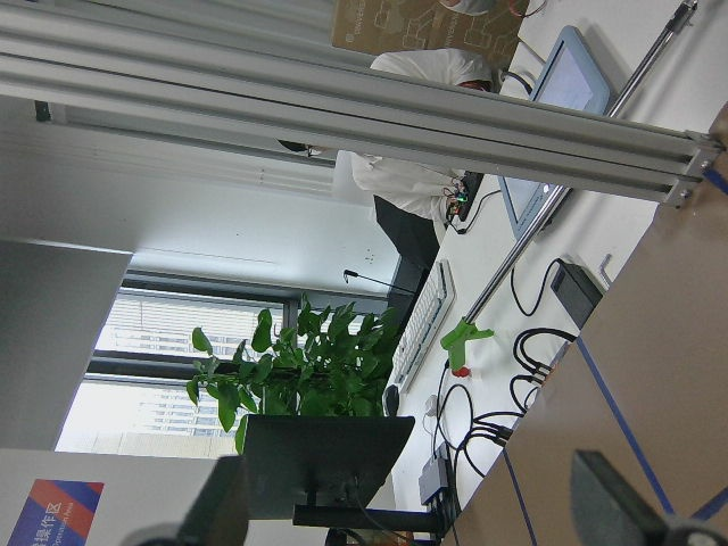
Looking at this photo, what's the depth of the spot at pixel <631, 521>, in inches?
Depth: 4.3in.

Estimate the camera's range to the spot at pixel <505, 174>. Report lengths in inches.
Around 18.1in.

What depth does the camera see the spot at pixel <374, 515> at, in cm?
Roughly 113.1cm.

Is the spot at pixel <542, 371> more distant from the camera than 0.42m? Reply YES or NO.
YES

